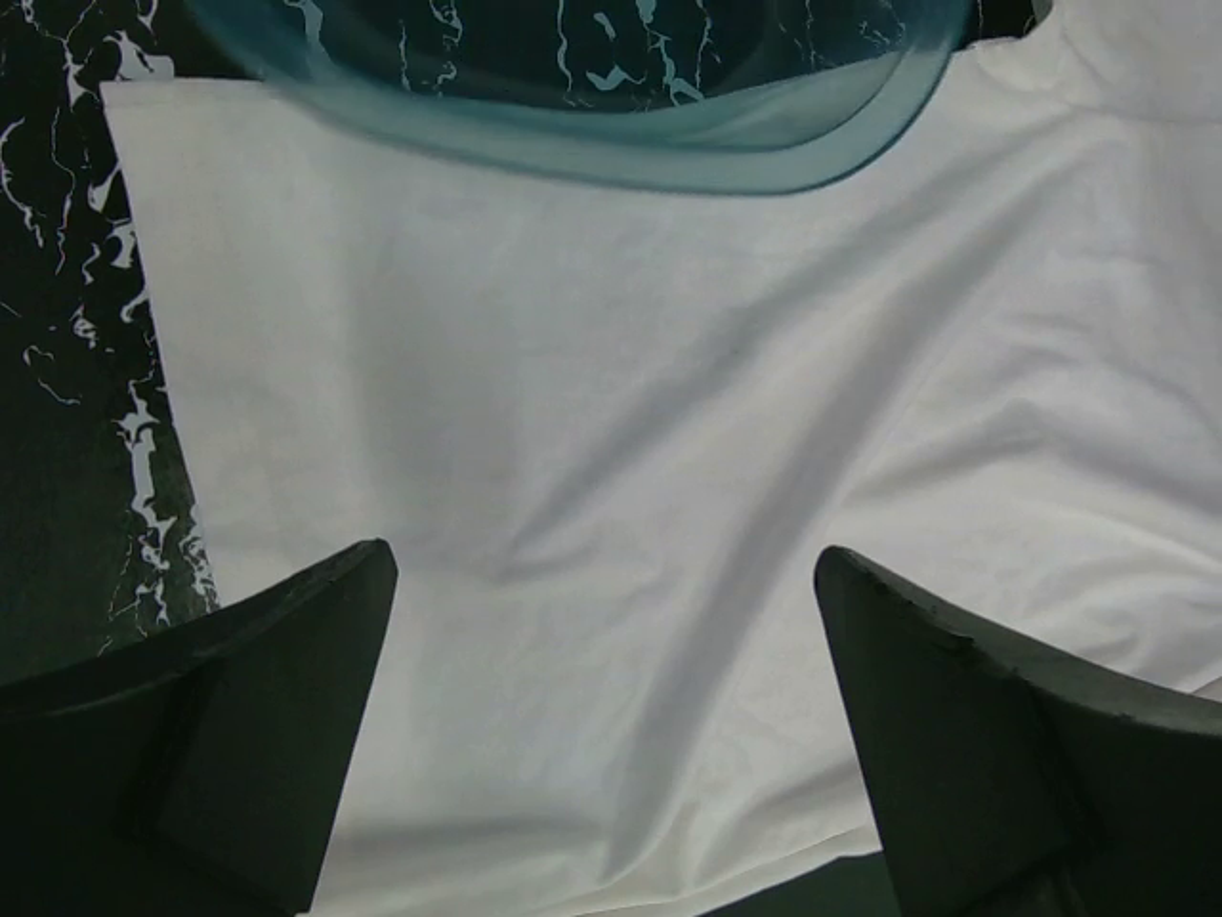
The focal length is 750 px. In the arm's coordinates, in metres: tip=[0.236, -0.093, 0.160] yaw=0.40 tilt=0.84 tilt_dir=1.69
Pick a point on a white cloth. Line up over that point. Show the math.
White cloth: at (608, 409)
Going straight down, the gripper lands at: (496, 490)
Gap right in the image ≈ 0.045 m
Gap up in the image ≈ 0.032 m
Image right, in the arm's axes = (cos(yaw), sin(yaw)) = (cos(0.40), sin(0.40)) = (0.921, 0.389)
Image up, in the arm's axes = (-sin(yaw), cos(yaw)) = (-0.389, 0.921)
Move = gap right · image right + gap up · image up = 0.045 · (0.921, 0.389) + 0.032 · (-0.389, 0.921) = (0.029, 0.047) m
New position = tip + move = (0.236, -0.093) + (0.029, 0.047) = (0.265, -0.046) m
Distance to move = √(0.029² + 0.047²) = 0.055 m
Lined up before the move (within 0.02 m)? 0.055 ≥ 0.02, so no
